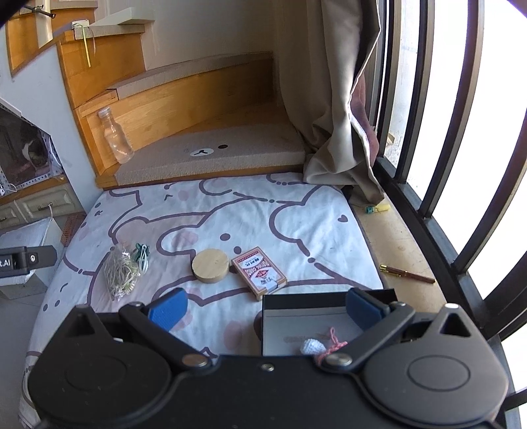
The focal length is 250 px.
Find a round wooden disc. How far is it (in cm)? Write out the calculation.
Position in the image: (211, 262)
Edges: (191, 266), (229, 266)
Apparent size = 229 − 191 = 38 px
Actual size ≈ 6.7 cm
Distance from the camera = focal length × actual size / apparent size = 250 × 6.7 / 38 = 44.1 cm
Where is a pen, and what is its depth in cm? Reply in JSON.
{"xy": [388, 270], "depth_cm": 47.1}
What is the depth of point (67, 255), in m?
0.456
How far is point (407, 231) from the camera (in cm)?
55.2
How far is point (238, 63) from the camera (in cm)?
77.1
